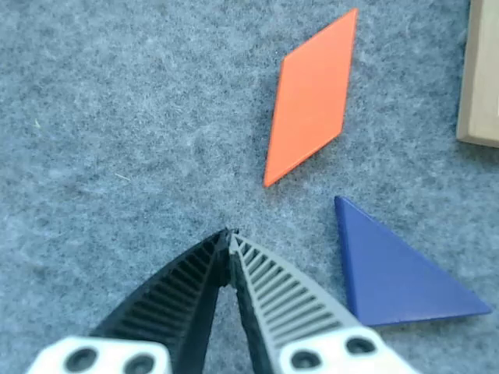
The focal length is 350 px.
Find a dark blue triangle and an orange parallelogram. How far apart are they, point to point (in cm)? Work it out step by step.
Dark blue triangle: at (387, 273), depth ~ 12.1 cm
Orange parallelogram: at (312, 98), depth ~ 12.6 cm
Gap across the image ~ 6.6 cm
Depth gap = 12.6 - 12.1 = 0.5 cm
Total distance = sqrt(gap across the image**2 + depth gap**2) = sqrt(6.6**2 + 0.5**2) = 6.6 cm
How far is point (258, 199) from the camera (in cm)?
13.2
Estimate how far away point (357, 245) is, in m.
0.122
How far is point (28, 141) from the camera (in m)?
0.136
